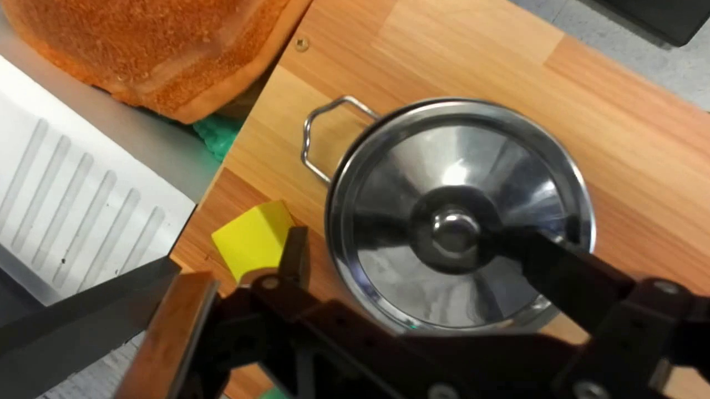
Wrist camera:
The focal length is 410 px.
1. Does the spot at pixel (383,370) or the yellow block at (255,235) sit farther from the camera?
The yellow block at (255,235).
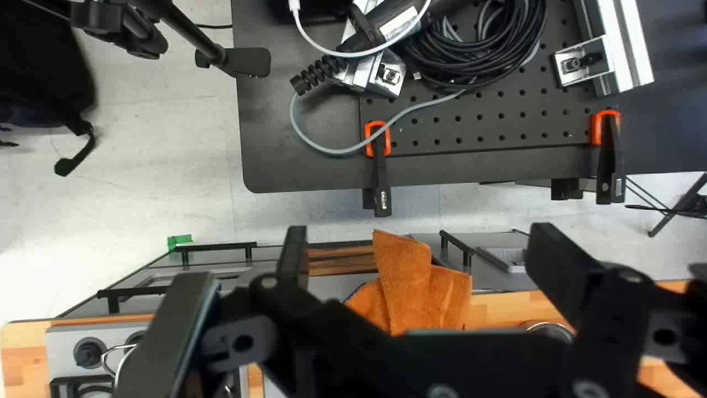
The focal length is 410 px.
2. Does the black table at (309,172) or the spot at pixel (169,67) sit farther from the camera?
The spot at pixel (169,67).
